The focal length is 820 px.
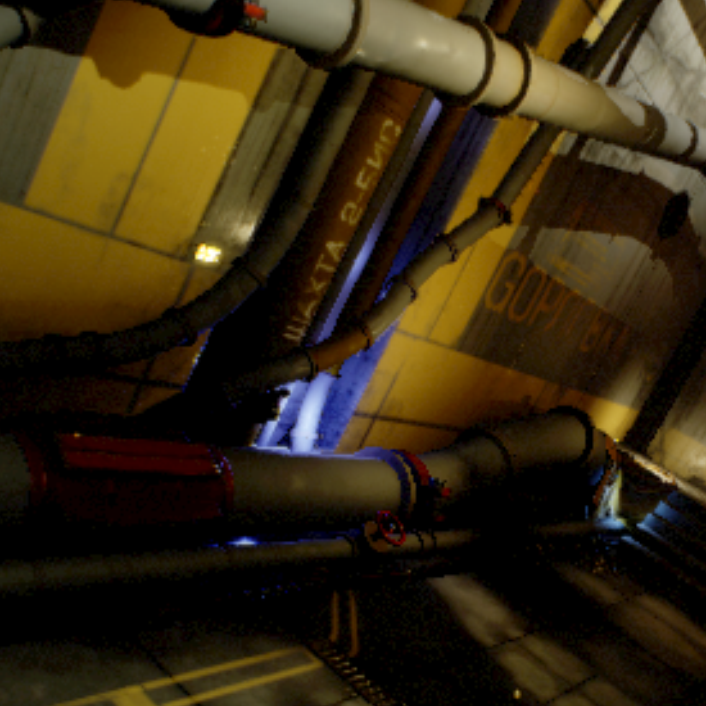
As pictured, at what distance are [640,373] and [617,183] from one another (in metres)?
5.45

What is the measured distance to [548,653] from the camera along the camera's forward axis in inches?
302

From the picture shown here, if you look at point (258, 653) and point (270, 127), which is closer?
point (258, 653)

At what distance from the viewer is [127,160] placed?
6204 millimetres

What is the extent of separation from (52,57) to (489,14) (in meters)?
4.41

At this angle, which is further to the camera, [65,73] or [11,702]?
[65,73]

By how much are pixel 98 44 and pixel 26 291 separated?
1676 millimetres

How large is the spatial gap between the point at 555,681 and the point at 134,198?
211 inches

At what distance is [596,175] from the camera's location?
10784 mm

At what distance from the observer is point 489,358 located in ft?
36.1

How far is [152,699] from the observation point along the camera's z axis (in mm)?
4770

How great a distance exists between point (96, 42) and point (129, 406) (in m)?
2.79

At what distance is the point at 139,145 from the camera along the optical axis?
6217 mm

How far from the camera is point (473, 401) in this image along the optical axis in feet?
37.0

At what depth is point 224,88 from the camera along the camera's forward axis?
21.2ft

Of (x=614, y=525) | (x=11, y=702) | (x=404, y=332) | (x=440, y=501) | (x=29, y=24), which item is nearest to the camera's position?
(x=11, y=702)

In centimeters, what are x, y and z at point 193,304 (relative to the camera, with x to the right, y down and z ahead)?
(-119, -34, 693)

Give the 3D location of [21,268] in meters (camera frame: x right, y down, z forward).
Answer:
(-2.12, -0.51, 6.04)

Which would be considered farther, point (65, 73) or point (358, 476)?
point (358, 476)

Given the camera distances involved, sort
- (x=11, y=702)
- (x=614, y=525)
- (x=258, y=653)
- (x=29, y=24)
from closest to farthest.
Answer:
(x=11, y=702)
(x=29, y=24)
(x=258, y=653)
(x=614, y=525)

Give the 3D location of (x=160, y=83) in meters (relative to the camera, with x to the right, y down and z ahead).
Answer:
(-1.22, -1.77, 6.12)

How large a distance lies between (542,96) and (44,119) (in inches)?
149

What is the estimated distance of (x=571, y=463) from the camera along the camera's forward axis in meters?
11.7
